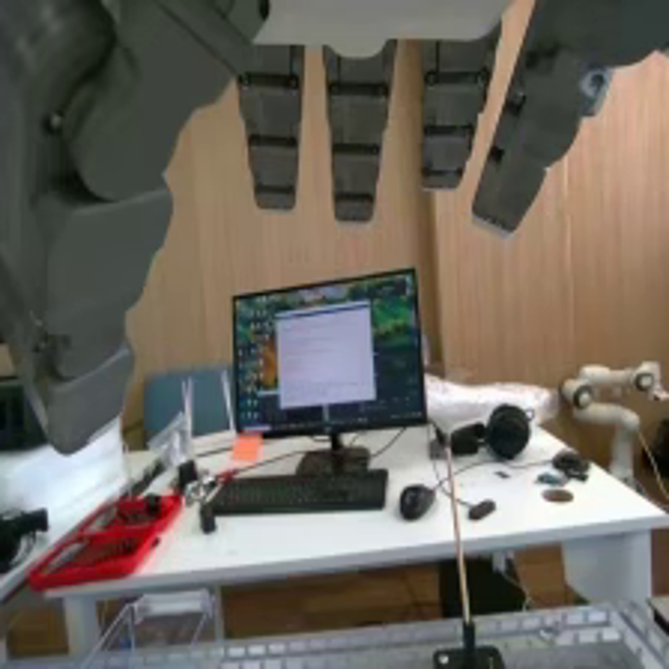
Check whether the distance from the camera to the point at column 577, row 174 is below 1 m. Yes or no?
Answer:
no
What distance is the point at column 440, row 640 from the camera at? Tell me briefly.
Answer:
Depth: 0.45 m.
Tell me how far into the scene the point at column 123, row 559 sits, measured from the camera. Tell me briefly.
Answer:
0.79 m or so.
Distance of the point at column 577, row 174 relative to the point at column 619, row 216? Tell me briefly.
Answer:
Approximately 0.34 m.
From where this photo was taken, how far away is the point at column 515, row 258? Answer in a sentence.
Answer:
Its depth is about 2.49 m.
